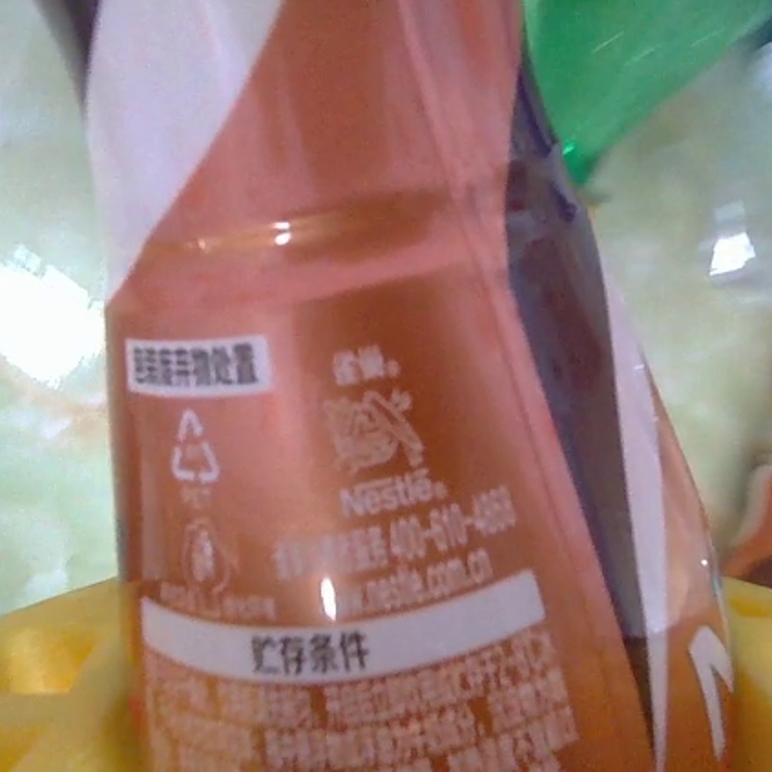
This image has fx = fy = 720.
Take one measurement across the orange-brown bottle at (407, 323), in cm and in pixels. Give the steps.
Real size ≈ 4.0 cm
Edges: (109, 376), (604, 289)
Size in pixels = √((604 − 109)² + (376 − 289)²) = 503 px
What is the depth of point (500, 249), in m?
0.054
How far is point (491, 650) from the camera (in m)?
0.050
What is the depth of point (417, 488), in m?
0.050
